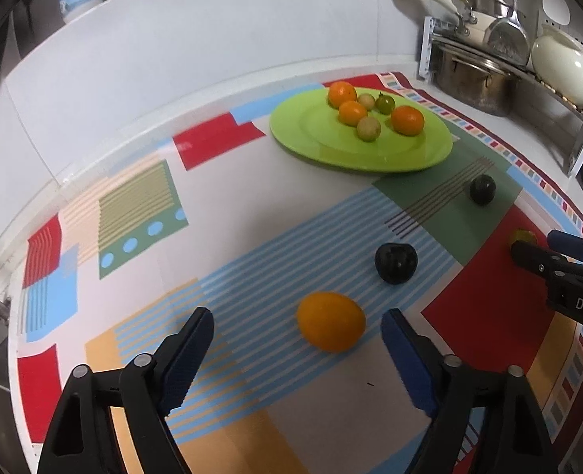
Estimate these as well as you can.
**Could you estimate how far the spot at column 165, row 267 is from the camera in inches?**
7.0 inches.

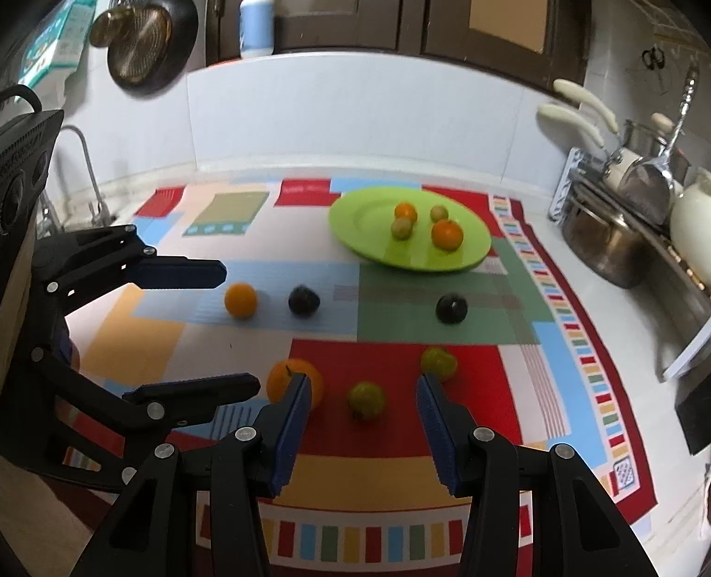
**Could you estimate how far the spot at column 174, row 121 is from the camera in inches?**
15.5 inches.

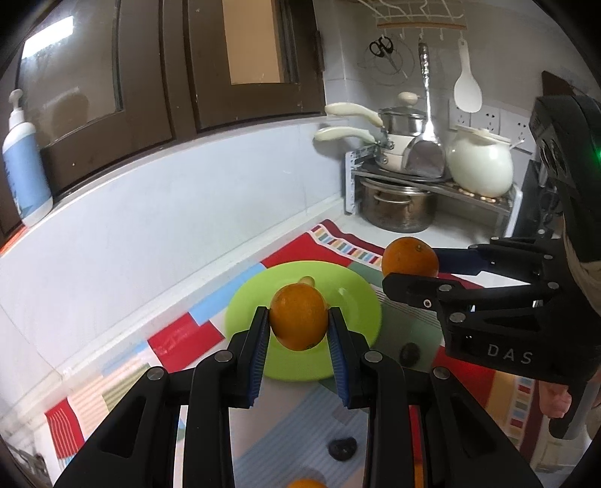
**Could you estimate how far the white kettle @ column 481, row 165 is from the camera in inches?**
11.6 inches.

